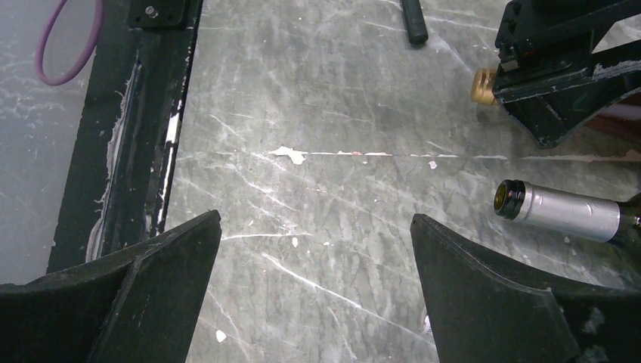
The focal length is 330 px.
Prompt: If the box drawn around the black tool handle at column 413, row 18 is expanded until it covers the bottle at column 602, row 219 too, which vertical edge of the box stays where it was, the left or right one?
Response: left

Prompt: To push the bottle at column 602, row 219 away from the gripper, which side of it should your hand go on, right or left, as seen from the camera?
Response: left

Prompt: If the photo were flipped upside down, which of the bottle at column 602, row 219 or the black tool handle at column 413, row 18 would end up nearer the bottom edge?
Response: the black tool handle

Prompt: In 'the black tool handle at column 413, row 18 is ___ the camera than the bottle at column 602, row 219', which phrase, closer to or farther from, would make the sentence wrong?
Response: closer to

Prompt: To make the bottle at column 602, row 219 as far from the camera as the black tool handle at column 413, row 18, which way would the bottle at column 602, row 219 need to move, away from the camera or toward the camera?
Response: away from the camera

